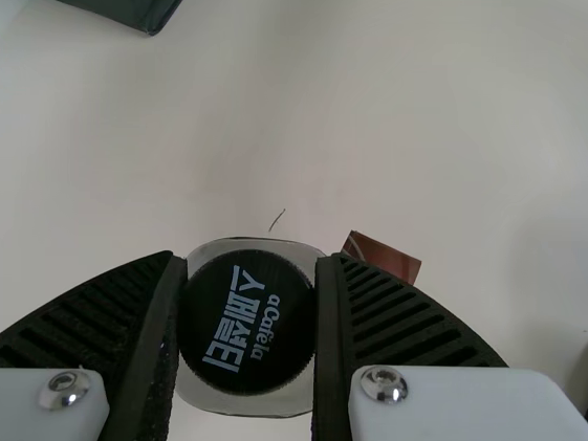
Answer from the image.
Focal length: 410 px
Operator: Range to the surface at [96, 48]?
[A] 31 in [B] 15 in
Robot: B
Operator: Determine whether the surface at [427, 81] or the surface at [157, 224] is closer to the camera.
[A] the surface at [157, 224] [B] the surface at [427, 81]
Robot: A
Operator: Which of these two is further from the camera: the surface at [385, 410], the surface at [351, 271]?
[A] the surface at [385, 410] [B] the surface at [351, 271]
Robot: B
